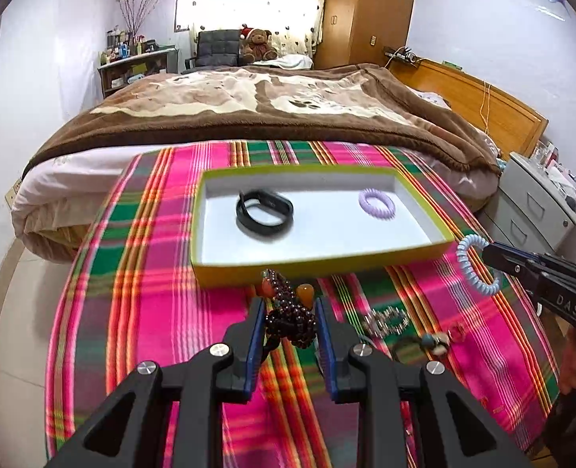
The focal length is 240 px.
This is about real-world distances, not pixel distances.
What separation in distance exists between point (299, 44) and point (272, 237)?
102.96 inches

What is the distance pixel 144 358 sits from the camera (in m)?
0.15

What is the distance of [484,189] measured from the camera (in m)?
0.68

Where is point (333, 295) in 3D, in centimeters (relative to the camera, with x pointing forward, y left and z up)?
(21.0, -4.0, -5.4)

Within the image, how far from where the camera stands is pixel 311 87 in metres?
1.14

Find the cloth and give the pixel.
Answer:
(154, 285)

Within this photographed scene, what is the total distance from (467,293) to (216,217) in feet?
1.01

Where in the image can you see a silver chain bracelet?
[386,321]

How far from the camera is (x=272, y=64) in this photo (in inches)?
73.21

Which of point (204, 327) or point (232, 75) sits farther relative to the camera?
point (232, 75)

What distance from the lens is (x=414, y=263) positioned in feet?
0.80

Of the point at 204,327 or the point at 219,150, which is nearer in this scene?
the point at 204,327

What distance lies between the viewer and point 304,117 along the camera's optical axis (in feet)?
2.21

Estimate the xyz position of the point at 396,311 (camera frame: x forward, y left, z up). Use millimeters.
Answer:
(201, -100, -71)

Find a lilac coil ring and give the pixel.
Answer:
(377, 202)

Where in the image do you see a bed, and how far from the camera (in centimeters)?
(254, 102), 77.6 centimeters

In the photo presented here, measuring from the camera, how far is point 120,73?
60.55 inches

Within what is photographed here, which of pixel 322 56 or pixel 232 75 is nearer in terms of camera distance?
pixel 232 75

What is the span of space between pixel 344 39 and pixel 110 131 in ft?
6.46

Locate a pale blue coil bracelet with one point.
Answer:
(472, 265)

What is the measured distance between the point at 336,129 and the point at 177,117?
18.17 inches

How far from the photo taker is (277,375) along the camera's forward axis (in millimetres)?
155

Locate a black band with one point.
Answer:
(264, 213)
